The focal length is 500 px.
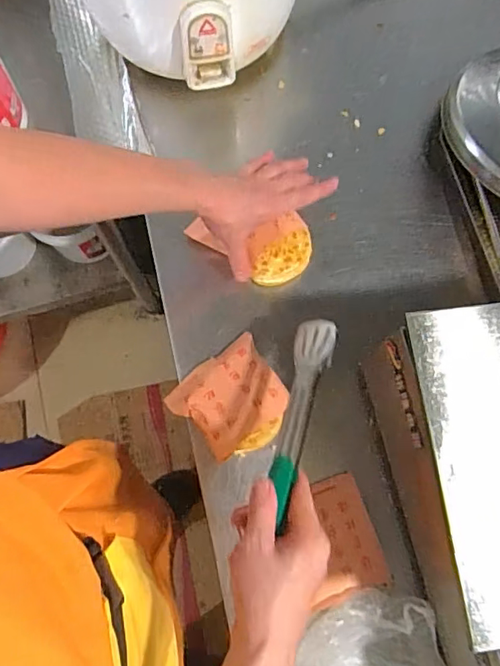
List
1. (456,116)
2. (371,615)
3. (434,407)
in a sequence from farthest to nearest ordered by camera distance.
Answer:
(456,116)
(371,615)
(434,407)

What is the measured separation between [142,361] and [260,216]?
943 mm

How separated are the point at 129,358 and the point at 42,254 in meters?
0.406

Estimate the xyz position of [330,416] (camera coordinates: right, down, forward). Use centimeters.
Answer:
(10.1, 10.6, 63.4)

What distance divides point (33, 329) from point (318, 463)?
105.3 cm

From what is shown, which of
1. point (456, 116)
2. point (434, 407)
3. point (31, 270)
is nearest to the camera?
point (434, 407)

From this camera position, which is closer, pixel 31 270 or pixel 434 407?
pixel 434 407

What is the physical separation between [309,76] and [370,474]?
56.4cm

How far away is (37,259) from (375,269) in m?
0.796

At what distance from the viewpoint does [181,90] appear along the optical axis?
0.744 metres

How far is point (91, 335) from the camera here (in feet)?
4.686

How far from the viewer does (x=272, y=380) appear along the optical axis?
0.594 m

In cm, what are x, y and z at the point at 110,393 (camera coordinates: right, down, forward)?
(-39.3, 17.0, 140.8)

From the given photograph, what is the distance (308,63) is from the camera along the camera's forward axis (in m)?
0.735

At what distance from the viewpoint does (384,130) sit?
716mm

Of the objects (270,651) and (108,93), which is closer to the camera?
(270,651)

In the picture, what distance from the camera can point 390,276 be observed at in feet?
2.171

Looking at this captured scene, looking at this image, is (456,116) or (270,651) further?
(456,116)

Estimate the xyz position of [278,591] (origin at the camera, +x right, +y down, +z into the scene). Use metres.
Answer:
(0.020, 0.183, 0.354)

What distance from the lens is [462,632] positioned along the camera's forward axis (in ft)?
1.680

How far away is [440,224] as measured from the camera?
2.221 ft

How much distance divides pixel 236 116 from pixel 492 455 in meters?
0.584

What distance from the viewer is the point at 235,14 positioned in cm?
59.1
